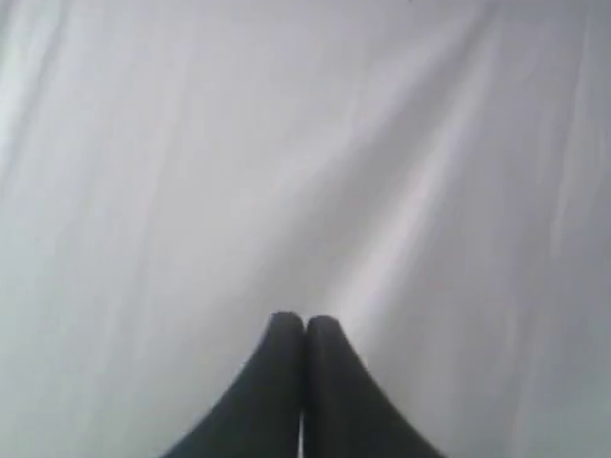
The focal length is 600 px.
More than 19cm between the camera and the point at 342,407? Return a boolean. False
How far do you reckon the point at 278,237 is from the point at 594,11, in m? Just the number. 0.367
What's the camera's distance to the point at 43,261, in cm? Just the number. 74.3
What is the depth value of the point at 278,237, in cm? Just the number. 63.0
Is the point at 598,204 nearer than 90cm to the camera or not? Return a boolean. True
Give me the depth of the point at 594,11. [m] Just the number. 0.537
